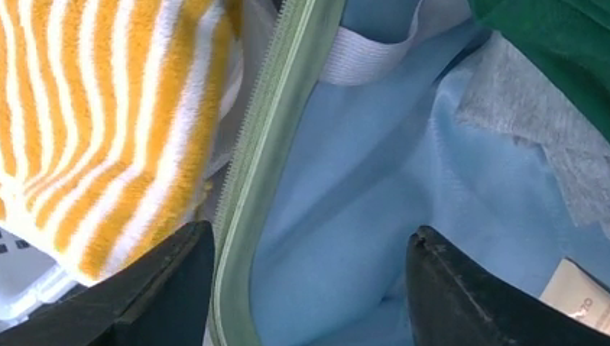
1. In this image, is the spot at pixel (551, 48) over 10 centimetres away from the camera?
Yes.
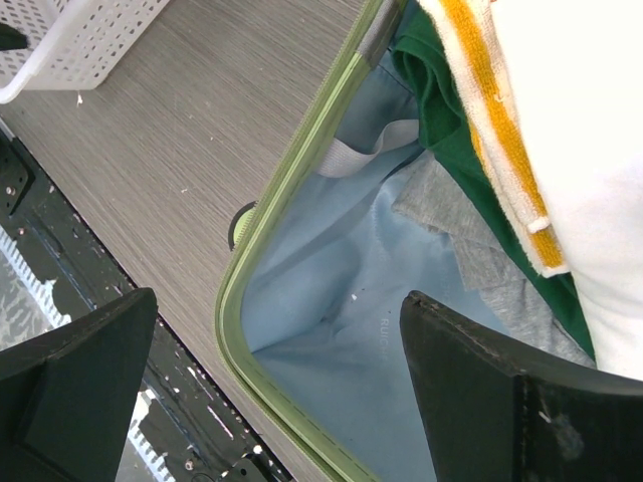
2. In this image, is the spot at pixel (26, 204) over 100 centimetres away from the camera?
No.
